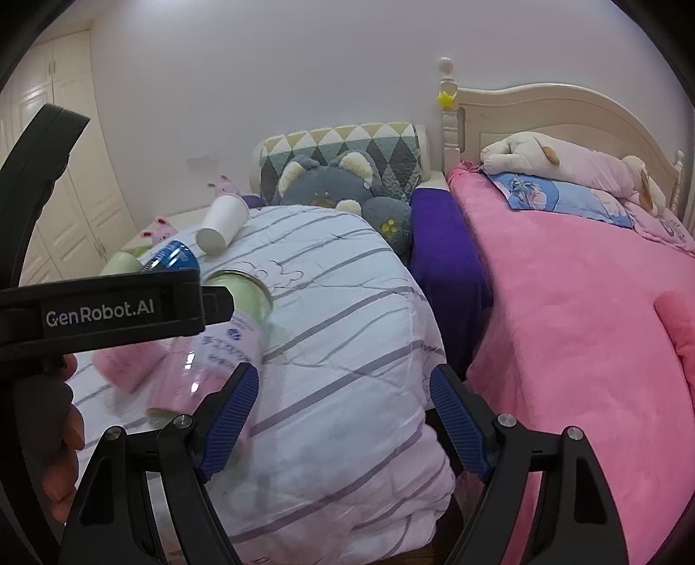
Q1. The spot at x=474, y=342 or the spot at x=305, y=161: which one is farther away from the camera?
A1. spot at x=305, y=161

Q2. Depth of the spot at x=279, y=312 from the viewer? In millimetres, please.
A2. 250

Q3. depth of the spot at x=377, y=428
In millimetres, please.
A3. 163

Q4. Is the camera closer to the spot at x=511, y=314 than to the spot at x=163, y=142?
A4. yes

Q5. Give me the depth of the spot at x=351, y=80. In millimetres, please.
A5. 848

